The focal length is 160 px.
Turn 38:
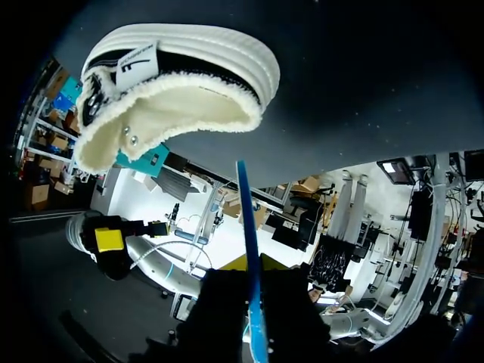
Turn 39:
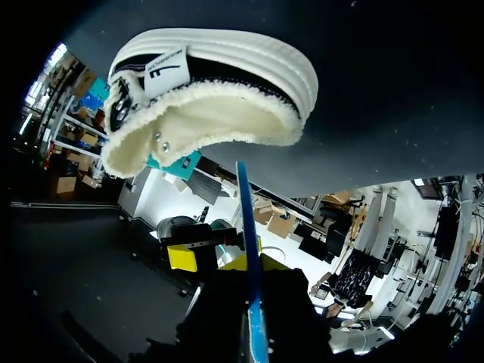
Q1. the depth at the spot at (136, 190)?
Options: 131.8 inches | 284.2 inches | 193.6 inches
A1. 131.8 inches

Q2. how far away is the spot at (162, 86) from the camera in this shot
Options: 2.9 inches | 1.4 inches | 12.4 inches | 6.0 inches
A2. 2.9 inches

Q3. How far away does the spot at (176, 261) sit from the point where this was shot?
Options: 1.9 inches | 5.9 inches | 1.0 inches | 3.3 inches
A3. 5.9 inches

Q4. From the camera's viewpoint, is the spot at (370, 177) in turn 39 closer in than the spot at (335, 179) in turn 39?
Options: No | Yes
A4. Yes

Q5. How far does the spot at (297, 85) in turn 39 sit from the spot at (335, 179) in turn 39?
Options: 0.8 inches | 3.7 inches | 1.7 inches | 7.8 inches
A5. 7.8 inches

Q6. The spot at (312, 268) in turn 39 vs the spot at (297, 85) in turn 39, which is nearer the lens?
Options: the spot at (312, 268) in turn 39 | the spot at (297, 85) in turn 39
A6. the spot at (297, 85) in turn 39

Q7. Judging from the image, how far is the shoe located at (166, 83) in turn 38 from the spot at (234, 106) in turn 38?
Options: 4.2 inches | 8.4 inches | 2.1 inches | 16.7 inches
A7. 2.1 inches

